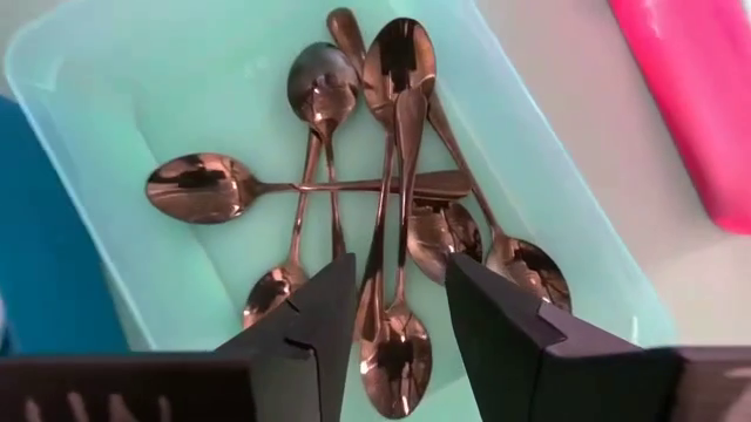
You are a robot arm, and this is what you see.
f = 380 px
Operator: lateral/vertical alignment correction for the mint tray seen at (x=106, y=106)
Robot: 6.8 inches left, then 1.4 inches up
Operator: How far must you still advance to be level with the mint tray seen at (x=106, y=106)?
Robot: about 5.5 inches
